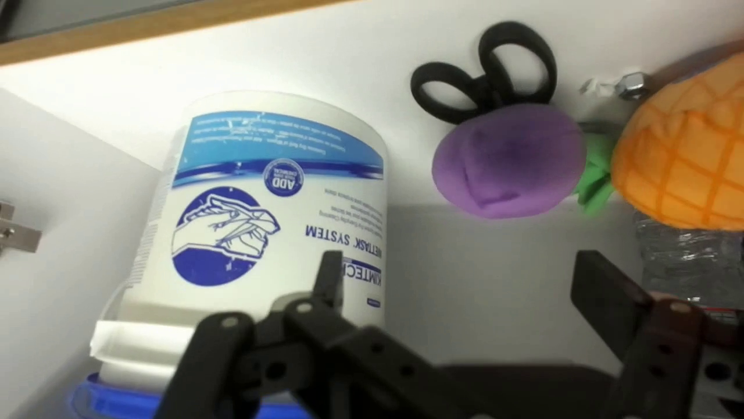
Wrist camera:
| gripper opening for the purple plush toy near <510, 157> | 8.1 centimetres |
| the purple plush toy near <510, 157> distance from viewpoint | 21.5 centimetres |
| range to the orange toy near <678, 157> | 19.2 centimetres |
